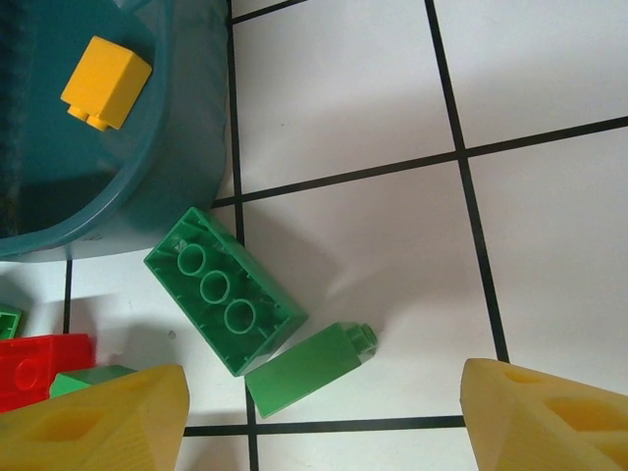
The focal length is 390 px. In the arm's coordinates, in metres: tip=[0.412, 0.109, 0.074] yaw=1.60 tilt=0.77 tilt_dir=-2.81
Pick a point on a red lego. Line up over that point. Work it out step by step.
Red lego: at (40, 362)
Going straight down, the gripper lands at: (350, 373)
Offset right in the image ~ -0.138 m
Offset up in the image ~ 0.004 m
Image right, in the arm's axes = (cos(yaw), sin(yaw)) = (cos(1.60), sin(1.60)) = (-0.029, 1.000)
Image up, in the arm's axes = (-sin(yaw), cos(yaw)) = (-1.000, -0.029)
Move = offset right * image right + offset up * image up = -0.138 * (-0.029, 1.000) + 0.004 * (-1.000, -0.029) = (0.000, -0.138) m
New position = tip + move = (0.412, 0.109) + (0.000, -0.138) = (0.412, -0.029) m
Length of the move = sqrt(0.000**2 + (-0.138)**2) = 0.138 m
Lined up before moving (within 0.02 m)? 0.138 >= 0.02, so no
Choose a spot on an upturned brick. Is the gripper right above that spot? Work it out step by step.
Upturned brick: at (224, 290)
Going straight down, the gripper lands at: (350, 373)
Offset right in the image ~ -0.054 m
Offset up in the image ~ 0.032 m
Image right, in the arm's axes = (cos(yaw), sin(yaw)) = (cos(1.60), sin(1.60)) = (-0.029, 1.000)
Image up, in the arm's axes = (-sin(yaw), cos(yaw)) = (-1.000, -0.029)
Move = offset right * image right + offset up * image up = -0.054 * (-0.029, 1.000) + 0.032 * (-1.000, -0.029) = (-0.030, -0.055) m
New position = tip + move = (0.412, 0.109) + (-0.030, -0.055) = (0.382, 0.054) m
Length of the move = sqrt((-0.030)**2 + (-0.055)**2) = 0.063 m
Lined up (within 0.02 m)? 0.063 >= 0.02, so no
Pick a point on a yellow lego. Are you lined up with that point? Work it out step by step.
Yellow lego: at (106, 81)
Going straight down, the gripper lands at: (350, 373)
Offset right in the image ~ -0.120 m
Offset up in the image ~ 0.141 m
Image right, in the arm's axes = (cos(yaw), sin(yaw)) = (cos(1.60), sin(1.60)) = (-0.029, 1.000)
Image up, in the arm's axes = (-sin(yaw), cos(yaw)) = (-1.000, -0.029)
Move = offset right * image right + offset up * image up = -0.120 * (-0.029, 1.000) + 0.141 * (-1.000, -0.029) = (-0.138, -0.124) m
New position = tip + move = (0.412, 0.109) + (-0.138, -0.124) = (0.274, -0.015) m
Length of the move = sqrt((-0.138)**2 + (-0.124)**2) = 0.186 m
Lined up (within 0.02 m)? 0.186 >= 0.02, so no
